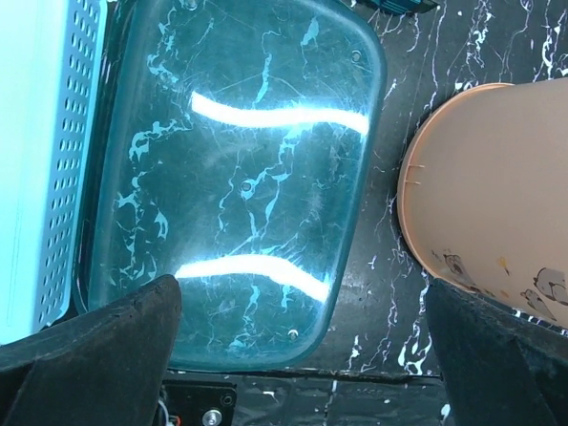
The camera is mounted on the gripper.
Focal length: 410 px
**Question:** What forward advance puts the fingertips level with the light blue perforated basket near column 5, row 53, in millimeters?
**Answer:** Roughly 174mm ahead of the tips.

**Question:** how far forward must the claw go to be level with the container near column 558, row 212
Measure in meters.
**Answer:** 0.103m.

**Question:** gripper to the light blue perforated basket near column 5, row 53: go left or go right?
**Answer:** Left!

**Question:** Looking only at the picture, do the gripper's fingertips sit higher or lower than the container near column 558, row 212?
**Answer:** In the picture, the gripper's fingertips appear lower than the container near column 558, row 212.

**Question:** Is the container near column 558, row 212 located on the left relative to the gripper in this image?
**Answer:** no

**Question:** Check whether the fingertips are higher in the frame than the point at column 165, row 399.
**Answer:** Yes.

